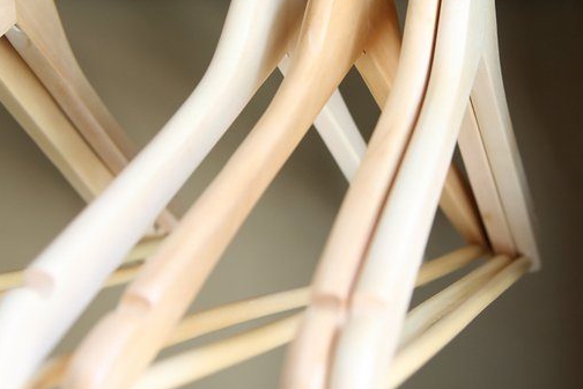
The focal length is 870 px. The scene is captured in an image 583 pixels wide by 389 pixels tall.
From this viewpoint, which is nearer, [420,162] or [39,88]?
[420,162]

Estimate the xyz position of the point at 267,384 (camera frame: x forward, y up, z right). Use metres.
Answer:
(0.81, -0.17, -0.02)

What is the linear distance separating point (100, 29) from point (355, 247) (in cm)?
51

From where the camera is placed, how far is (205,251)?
330 millimetres

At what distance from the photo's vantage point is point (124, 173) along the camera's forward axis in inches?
14.2

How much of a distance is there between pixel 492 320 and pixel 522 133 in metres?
0.16

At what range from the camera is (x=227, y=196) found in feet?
1.13

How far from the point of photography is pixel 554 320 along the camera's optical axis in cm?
75

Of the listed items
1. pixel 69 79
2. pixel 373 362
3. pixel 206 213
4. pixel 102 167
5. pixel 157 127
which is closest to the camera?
pixel 373 362

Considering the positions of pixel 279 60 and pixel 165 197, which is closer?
pixel 165 197

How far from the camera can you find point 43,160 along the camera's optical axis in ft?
2.60

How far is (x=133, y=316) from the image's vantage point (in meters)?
0.31

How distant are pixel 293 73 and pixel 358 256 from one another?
123mm

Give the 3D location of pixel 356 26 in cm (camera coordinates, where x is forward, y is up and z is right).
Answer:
(44, 9, 3)

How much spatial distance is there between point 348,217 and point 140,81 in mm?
480

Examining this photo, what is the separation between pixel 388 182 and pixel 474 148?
17 centimetres

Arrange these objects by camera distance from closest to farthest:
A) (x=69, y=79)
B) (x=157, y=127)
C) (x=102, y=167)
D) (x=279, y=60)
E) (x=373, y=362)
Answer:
(x=373, y=362)
(x=279, y=60)
(x=69, y=79)
(x=102, y=167)
(x=157, y=127)

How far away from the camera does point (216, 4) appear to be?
2.42 ft

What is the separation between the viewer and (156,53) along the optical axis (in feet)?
2.49

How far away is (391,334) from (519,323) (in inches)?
19.2

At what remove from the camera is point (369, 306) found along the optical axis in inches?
11.6

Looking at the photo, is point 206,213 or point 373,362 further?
point 206,213

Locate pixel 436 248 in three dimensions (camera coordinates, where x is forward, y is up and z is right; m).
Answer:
(0.76, -0.05, 0.13)
